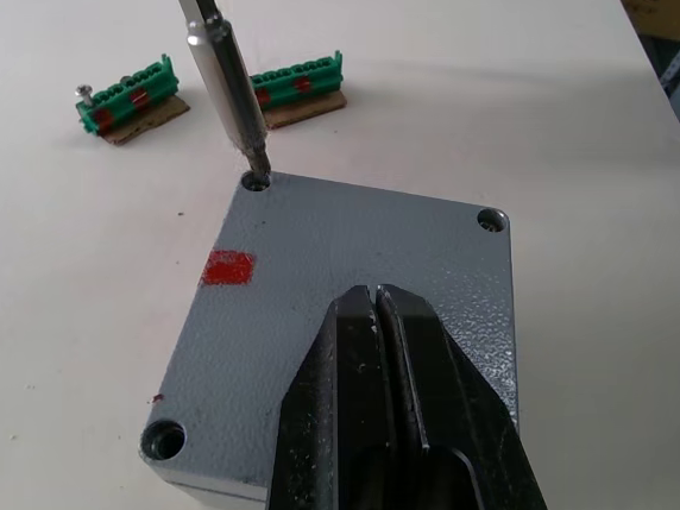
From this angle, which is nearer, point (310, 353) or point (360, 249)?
point (310, 353)

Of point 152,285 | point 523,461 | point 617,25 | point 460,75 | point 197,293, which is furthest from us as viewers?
point 617,25

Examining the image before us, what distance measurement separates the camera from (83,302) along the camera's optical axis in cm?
16.3

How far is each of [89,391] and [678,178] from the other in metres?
0.264

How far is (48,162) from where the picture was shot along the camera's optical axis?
20.0 centimetres

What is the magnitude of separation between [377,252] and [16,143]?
7.38 inches

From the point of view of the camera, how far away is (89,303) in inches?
6.40

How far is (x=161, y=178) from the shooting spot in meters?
0.200

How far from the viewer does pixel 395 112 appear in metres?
0.233

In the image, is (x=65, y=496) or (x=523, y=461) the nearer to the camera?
(x=523, y=461)

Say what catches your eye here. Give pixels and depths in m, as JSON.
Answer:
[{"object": "lid", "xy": [328, 245], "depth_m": 0.111}]

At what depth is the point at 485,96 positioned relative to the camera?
246 millimetres

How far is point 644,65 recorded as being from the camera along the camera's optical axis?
276mm

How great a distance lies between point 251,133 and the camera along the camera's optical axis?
0.112 metres

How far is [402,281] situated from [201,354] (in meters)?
0.047

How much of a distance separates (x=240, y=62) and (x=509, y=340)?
0.082 metres

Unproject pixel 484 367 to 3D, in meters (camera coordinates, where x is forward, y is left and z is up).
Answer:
(0.095, -0.029, -0.023)

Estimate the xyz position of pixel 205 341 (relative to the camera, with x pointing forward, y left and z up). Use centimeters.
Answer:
(9.9, 2.9, -1.8)
